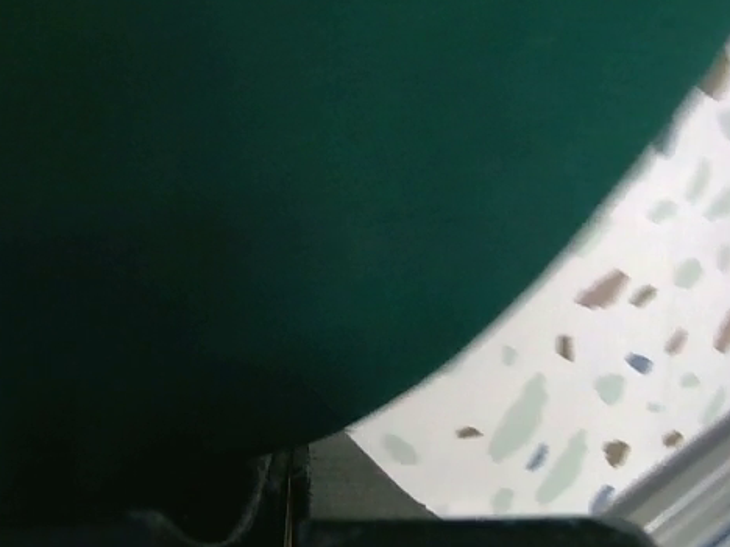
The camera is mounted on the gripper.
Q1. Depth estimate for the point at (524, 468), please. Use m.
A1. About 0.219 meters from the camera.

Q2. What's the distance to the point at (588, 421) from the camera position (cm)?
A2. Approximately 22.8 centimeters.

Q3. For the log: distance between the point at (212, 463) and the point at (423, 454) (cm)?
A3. About 10.8 centimeters, straight-line.

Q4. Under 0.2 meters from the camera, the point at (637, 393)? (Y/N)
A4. N.

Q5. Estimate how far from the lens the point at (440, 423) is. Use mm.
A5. Roughly 185 millimeters from the viewpoint.

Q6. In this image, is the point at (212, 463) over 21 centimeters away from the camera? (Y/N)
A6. N.

